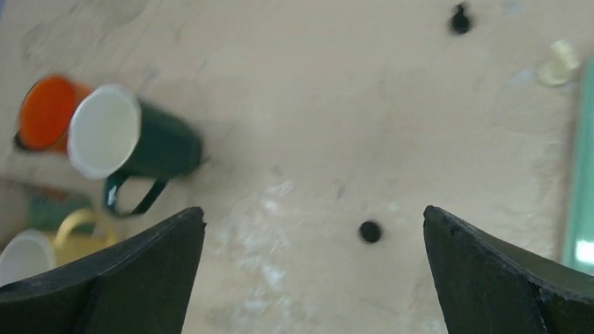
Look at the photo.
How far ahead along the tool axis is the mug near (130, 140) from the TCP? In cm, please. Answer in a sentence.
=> The approach depth from the fingertips to the mug near (130, 140) is about 17.1 cm.
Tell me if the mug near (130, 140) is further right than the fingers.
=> no
